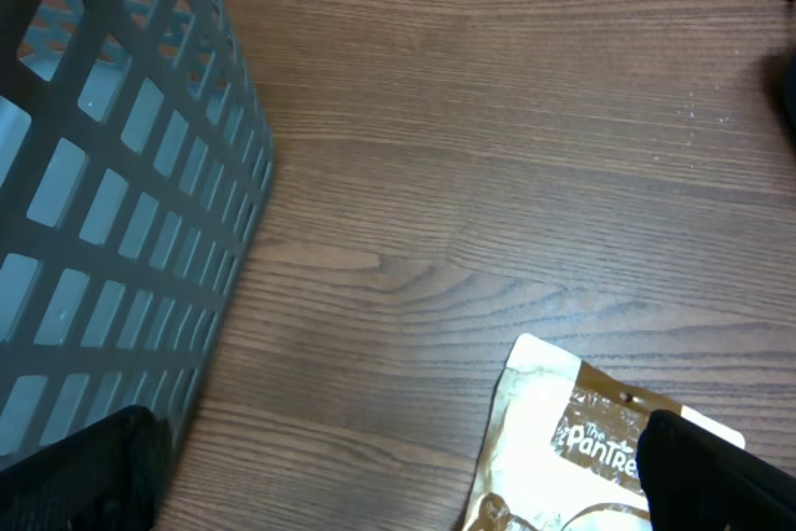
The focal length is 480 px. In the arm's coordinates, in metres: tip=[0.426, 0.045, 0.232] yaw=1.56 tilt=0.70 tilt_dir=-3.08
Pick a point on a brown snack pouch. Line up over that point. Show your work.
Brown snack pouch: at (557, 466)
Spot straight below the gripper: (410, 401)
Error right in the image ~ 0.094 m
Error up in the image ~ -0.040 m
Image right, in the arm's axes = (cos(yaw), sin(yaw)) = (cos(1.56), sin(1.56)) = (0.011, 1.000)
Image up, in the arm's axes = (-sin(yaw), cos(yaw)) = (-1.000, 0.011)
Move = error right * image right + error up * image up = 0.094 * (0.011, 1.000) + (-0.040) * (-1.000, 0.011) = (0.041, 0.094) m
Target = tip + move = (0.426, 0.045) + (0.041, 0.094) = (0.467, 0.139) m
Length of the move = sqrt(0.041**2 + 0.094**2) = 0.103 m
Lined up before the move (within 0.02 m)? 0.103 >= 0.02, so no
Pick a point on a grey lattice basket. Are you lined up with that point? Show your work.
Grey lattice basket: at (96, 145)
Spot straight below the gripper: (410, 401)
Error right in the image ~ -0.104 m
Error up in the image ~ 0.089 m
Image right, in the arm's axes = (cos(yaw), sin(yaw)) = (cos(1.56), sin(1.56)) = (0.011, 1.000)
Image up, in the arm's axes = (-sin(yaw), cos(yaw)) = (-1.000, 0.011)
Move = error right * image right + error up * image up = -0.104 * (0.011, 1.000) + 0.089 * (-1.000, 0.011) = (-0.090, -0.103) m
Target = tip + move = (0.426, 0.045) + (-0.090, -0.103) = (0.336, -0.058) m
Length of the move = sqrt((-0.090)**2 + (-0.103)**2) = 0.137 m
Lined up (within 0.02 m)? 0.137 >= 0.02, so no
